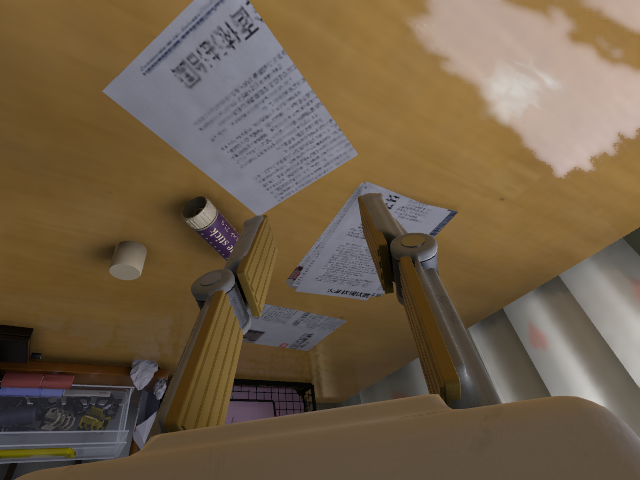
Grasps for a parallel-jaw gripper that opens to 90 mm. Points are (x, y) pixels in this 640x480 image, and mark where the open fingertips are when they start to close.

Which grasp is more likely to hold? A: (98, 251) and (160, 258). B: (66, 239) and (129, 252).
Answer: A

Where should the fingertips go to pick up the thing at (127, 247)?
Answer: [[100, 248], [157, 260]]

